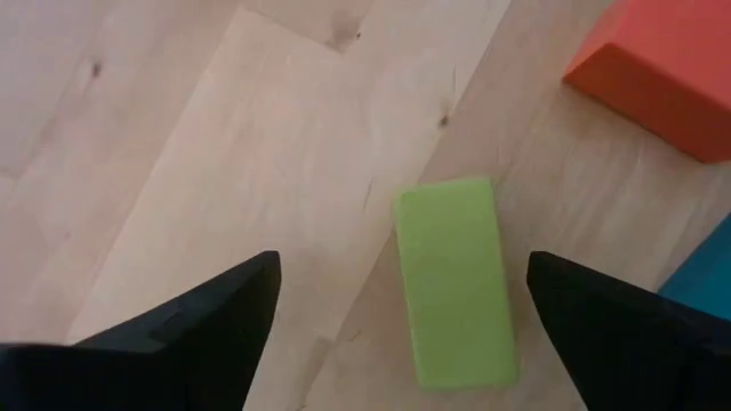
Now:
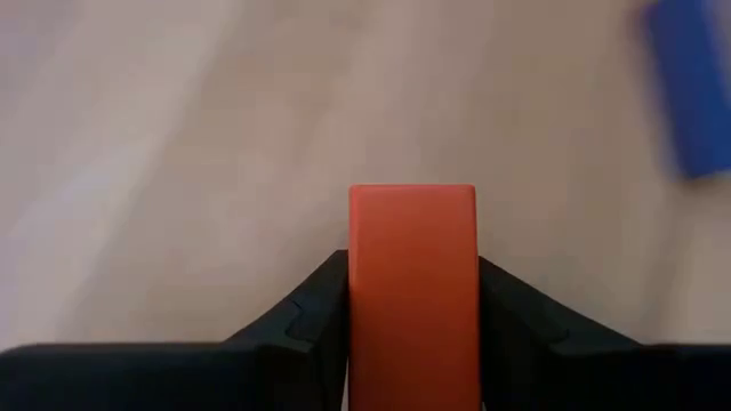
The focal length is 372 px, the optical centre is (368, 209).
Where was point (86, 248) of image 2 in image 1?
[485, 33]
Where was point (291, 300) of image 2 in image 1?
on the gripper
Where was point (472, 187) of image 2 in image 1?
moved
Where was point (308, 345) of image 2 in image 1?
on the gripper
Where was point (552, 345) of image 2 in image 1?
on the gripper
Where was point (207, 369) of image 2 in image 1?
on the gripper
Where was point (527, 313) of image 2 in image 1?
on the gripper
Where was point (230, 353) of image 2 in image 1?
on the gripper
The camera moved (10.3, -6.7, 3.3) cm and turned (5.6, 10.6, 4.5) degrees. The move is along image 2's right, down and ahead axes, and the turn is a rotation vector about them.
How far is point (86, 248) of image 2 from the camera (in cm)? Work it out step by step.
Same point in image 1: (485, 33)
Lens distortion: small
With the camera's turn undone = (485, 33) rotated by (-5.6, -10.6, -4.5) degrees = (398, 76)
Shift in x = 398 - 86 = 312 px
Pixels from centre = 398 - 368 = 30 px
Depth = (focal length * move right - pixels from centre * move ahead) / shift = (372 * 10.3 - 30 * 3.3) / 312 = (3831.6 - 99) / 312 = 3732.6 / 312 = 12.0 cm
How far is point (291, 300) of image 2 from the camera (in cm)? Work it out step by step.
Same point in image 1: it moves with the camera, so can't triangulate
Depth by eye ~ 7.4 cm
